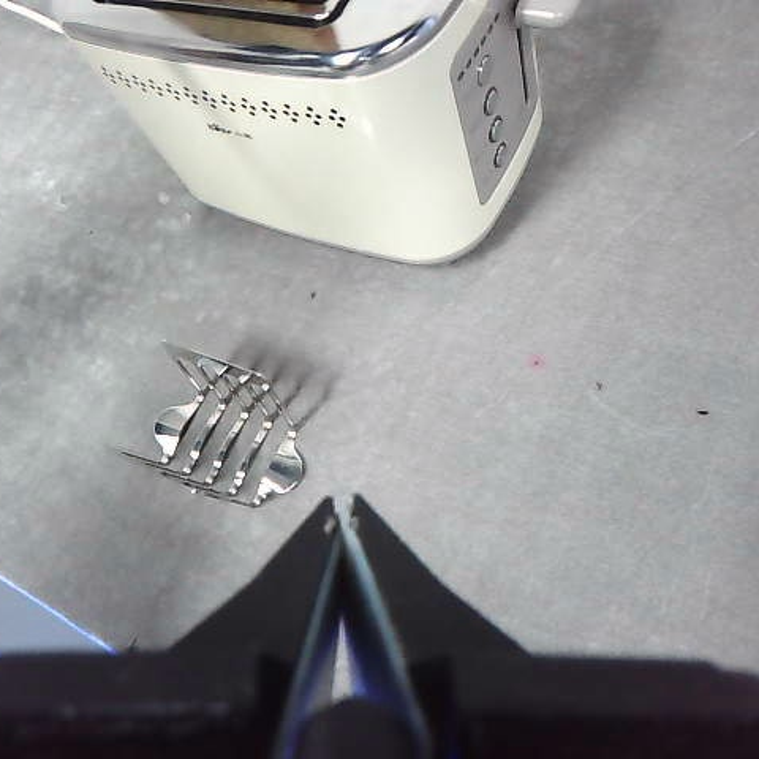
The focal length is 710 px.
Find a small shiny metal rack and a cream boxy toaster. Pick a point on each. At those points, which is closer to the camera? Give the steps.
Small shiny metal rack: pixel (241, 402), depth ≈ 46.9 cm
Cream boxy toaster: pixel (370, 127), depth ≈ 34.1 cm
Depths: 34.1 < 46.9
Closer: cream boxy toaster
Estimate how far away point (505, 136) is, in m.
0.405
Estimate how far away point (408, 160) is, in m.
0.362
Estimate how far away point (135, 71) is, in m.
0.394
